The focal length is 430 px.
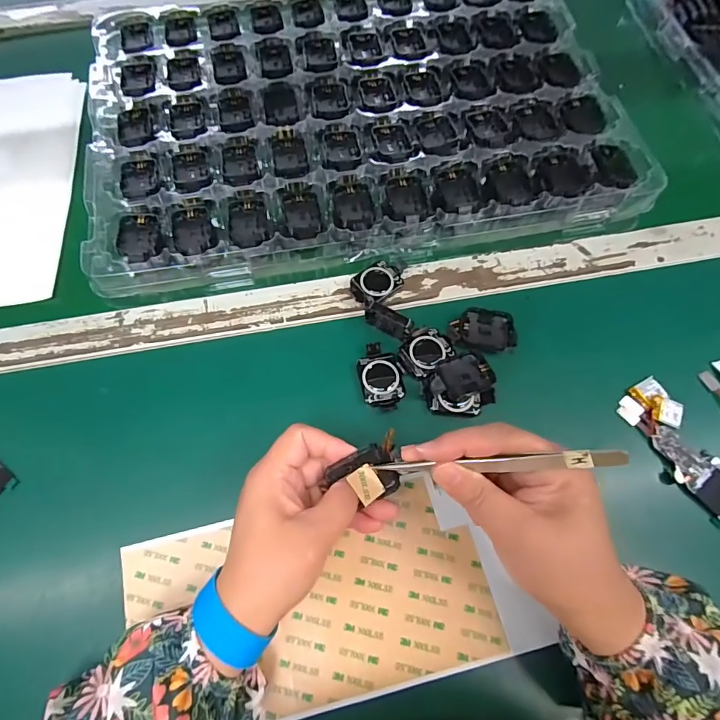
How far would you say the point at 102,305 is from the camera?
0.370 meters

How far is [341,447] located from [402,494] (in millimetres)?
79

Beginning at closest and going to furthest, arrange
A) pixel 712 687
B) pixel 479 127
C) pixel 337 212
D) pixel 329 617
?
pixel 712 687
pixel 329 617
pixel 337 212
pixel 479 127

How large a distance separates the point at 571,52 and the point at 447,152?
0.191 meters

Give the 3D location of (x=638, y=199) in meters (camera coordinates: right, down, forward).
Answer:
(0.237, -0.137, 0.395)

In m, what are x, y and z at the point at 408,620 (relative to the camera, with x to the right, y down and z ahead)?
(0.031, 0.173, 0.286)

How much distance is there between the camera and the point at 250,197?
0.373 m

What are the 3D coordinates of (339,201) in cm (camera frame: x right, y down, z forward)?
(-1.9, -13.8, 37.8)

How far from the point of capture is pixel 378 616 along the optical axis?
285 millimetres

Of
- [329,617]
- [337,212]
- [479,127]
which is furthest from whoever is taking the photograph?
[479,127]

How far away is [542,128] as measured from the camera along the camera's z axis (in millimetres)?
421

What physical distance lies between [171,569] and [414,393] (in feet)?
0.716

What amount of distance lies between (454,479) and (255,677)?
16.8 cm

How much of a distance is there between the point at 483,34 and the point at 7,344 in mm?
547

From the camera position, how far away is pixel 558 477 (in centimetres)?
22.1

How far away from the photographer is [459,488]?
22.8 centimetres

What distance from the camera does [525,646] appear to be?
0.937ft

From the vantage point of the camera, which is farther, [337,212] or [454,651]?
[337,212]

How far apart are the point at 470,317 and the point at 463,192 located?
0.114 m

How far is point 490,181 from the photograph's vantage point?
394 mm

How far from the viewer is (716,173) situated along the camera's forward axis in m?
0.498

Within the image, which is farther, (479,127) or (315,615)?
(479,127)

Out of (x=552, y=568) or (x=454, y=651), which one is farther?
(x=454, y=651)
